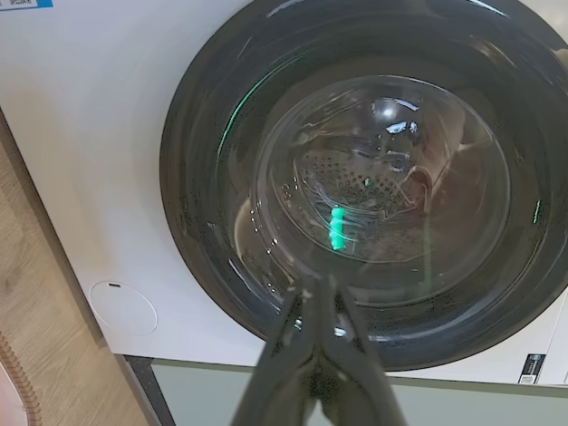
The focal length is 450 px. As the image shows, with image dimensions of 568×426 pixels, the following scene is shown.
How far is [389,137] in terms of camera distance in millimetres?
485

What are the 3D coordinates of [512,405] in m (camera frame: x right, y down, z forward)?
(0.364, 0.309, 0.661)

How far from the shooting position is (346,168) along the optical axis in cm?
51.9

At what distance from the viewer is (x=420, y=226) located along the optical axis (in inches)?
20.93

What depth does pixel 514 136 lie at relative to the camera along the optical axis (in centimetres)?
43.2

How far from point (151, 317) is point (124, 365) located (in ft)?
0.78

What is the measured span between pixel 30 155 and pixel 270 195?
31.2 cm

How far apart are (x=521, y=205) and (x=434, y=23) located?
0.23m

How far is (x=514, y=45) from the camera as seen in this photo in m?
0.37

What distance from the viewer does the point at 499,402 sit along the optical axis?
0.66 meters

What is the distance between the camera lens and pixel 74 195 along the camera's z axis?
607 mm

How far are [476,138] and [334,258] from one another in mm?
234

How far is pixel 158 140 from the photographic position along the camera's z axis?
0.53 m

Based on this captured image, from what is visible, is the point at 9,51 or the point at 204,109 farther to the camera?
the point at 9,51

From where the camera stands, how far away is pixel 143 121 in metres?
0.52

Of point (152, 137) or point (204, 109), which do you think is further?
point (152, 137)

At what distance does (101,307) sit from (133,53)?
0.41m

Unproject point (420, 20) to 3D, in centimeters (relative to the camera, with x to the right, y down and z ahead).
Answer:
(11.9, -16.8, 38.1)

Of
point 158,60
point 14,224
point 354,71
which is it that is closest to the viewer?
point 354,71

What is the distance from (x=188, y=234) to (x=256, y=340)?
0.709 ft

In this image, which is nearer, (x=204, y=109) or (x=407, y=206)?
(x=204, y=109)

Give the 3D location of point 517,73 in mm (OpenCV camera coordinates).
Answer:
(211, -126, 385)

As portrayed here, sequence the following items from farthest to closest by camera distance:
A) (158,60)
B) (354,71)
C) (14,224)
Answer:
(14,224) → (158,60) → (354,71)
